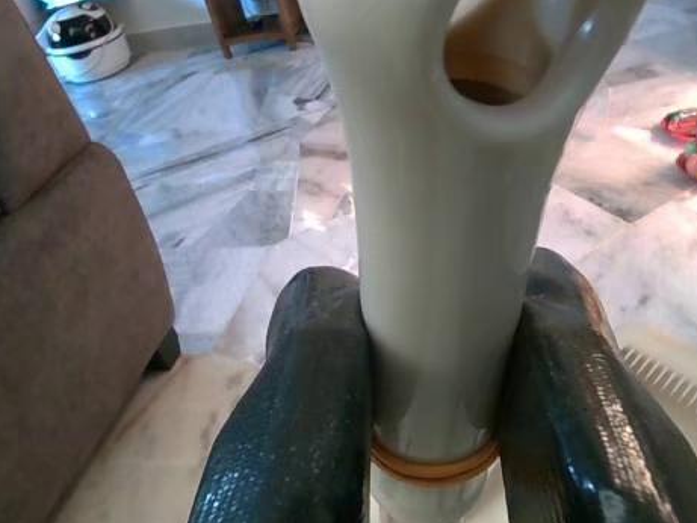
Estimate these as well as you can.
<question>Let me know whether point (525, 209) is farther from the camera than 3 centimetres. Answer yes or no.</question>
<answer>yes</answer>
<question>Find the distance between the broom handle seen at (448, 203) and the camera. Round it. Don't use digits.</question>
<answer>six centimetres</answer>
<question>Point (141, 493) — depth? Round it. Don't use digits.</question>
<answer>ninety-nine centimetres</answer>
